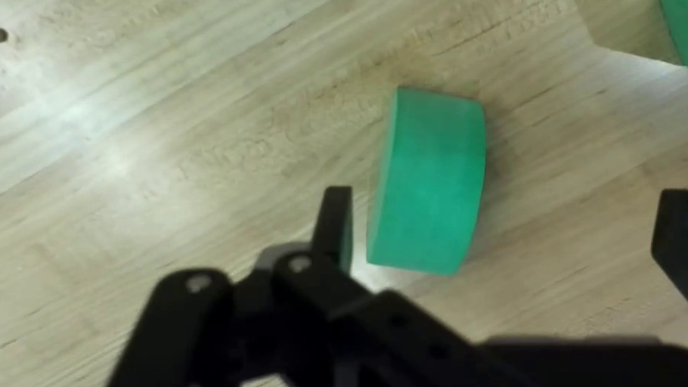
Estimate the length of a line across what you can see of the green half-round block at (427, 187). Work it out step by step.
True size ≈ 7.5 cm
Edges: (413, 271), (444, 94)
Size in pixels = sqrt((444 - 413)^2 + (271 - 94)^2) = 180 px
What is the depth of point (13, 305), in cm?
28.8
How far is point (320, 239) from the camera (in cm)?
12.6
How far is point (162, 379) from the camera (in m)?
0.082
